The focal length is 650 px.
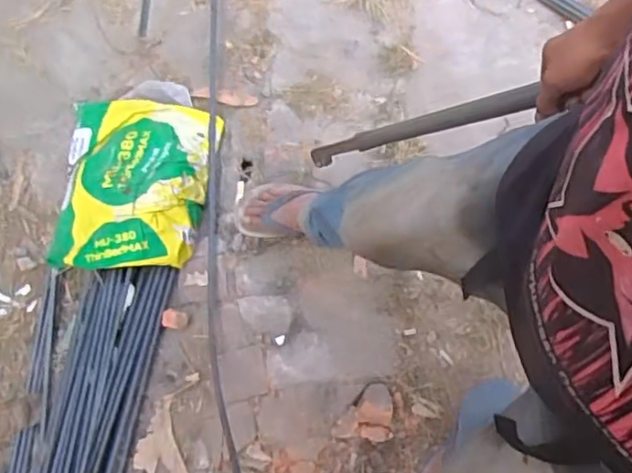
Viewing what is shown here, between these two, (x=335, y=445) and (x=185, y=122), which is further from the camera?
(x=185, y=122)

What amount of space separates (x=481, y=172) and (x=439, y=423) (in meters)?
0.738

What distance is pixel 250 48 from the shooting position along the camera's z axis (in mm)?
1429

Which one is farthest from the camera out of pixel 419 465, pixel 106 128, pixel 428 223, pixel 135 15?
pixel 135 15

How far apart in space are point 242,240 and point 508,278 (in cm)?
80.2

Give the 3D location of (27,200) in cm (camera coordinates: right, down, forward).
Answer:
(-59.5, -7.5, 135.4)

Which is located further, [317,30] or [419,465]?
[317,30]

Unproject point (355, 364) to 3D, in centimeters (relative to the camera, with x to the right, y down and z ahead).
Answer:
(7.6, 24.8, 124.4)

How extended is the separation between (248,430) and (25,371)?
0.452 m

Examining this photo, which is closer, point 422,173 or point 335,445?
point 422,173

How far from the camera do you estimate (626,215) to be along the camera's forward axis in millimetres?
275

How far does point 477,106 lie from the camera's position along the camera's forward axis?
744 mm

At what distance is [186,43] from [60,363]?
73.7 centimetres

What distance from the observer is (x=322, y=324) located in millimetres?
1265

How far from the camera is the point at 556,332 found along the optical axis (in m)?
0.344

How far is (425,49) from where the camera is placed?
143.3 centimetres

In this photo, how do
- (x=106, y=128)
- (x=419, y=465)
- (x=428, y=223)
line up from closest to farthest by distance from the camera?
1. (x=428, y=223)
2. (x=419, y=465)
3. (x=106, y=128)

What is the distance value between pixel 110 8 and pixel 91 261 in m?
0.633

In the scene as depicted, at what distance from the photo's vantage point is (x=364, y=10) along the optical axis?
4.747 feet

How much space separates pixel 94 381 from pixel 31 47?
0.746m

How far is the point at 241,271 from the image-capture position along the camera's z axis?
1.287 metres

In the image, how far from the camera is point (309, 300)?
4.185ft

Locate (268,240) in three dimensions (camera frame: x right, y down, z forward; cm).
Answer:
(-9.5, 0.8, 129.7)
